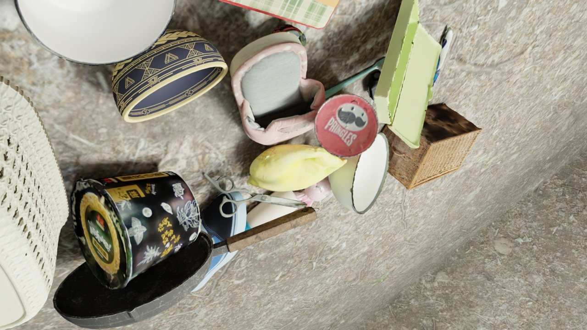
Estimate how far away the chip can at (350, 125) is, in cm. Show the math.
Edges: (314, 126), (377, 126)
Real span across the line of sight ≈ 8.9 cm
Apparent span = 377 − 314 = 63 px
Focal length ≈ 420 px
Depth = focal length × real span ÷ apparent span = 420 × 8.9 ÷ 63 = 59.3 cm
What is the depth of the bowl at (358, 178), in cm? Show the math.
Edges: (332, 193), (388, 145)
Real span across the line of sight ≈ 13.7 cm
Apparent span = √((388 − 332)² + (193 − 145)²) = 74 px
Depth = focal length × real span ÷ apparent span = 420 × 13.7 ÷ 74 = 77.8 cm
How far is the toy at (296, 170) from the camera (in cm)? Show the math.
Edges: (251, 163), (345, 163)
Real span across the line of sight ≈ 14.8 cm
Apparent span = 345 − 251 = 94 px
Depth = focal length × real span ÷ apparent span = 420 × 14.8 ÷ 94 = 66.1 cm
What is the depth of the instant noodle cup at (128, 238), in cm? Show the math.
Edges: (73, 223), (200, 223)
Real span across the line of sight ≈ 15.8 cm
Apparent span = 200 − 73 = 127 px
Depth = focal length × real span ÷ apparent span = 420 × 15.8 ÷ 127 = 52.3 cm
